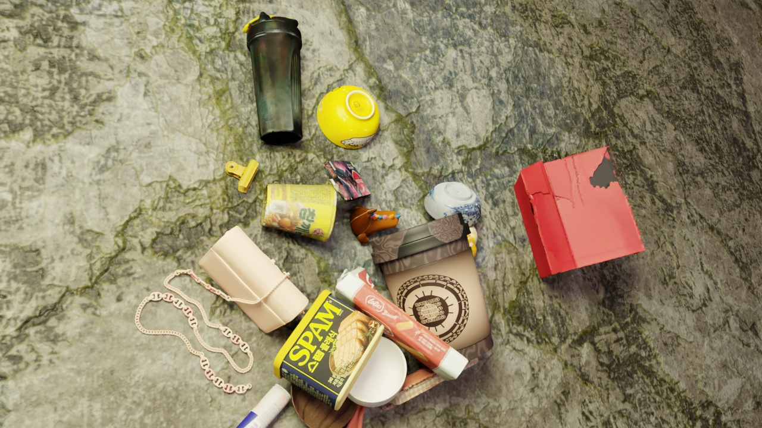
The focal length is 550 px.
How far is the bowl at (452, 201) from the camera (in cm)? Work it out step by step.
Edge pixels: (423, 204), (480, 204)
True size: about 10.8 cm
Size in pixels = 480 - 423 = 57 px
Depth = focal length * true size / size in pixels = 550 * 10.8 / 57 = 104.2 cm
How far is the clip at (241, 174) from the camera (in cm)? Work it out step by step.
Edge pixels: (224, 169), (257, 169)
True size: about 5.4 cm
Size in pixels = 257 - 224 = 33 px
Depth = focal length * true size / size in pixels = 550 * 5.4 / 33 = 90.0 cm
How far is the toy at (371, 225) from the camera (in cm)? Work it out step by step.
Edge pixels: (350, 216), (400, 216)
True size: about 8.7 cm
Size in pixels = 400 - 350 = 50 px
Depth = focal length * true size / size in pixels = 550 * 8.7 / 50 = 95.7 cm
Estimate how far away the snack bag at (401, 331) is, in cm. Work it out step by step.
Edge pixels: (339, 277), (460, 373)
True size: about 23.4 cm
Size in pixels = sqrt((460 - 339)^2 + (373 - 277)^2) = 154 px
Depth = focal length * true size / size in pixels = 550 * 23.4 / 154 = 83.6 cm
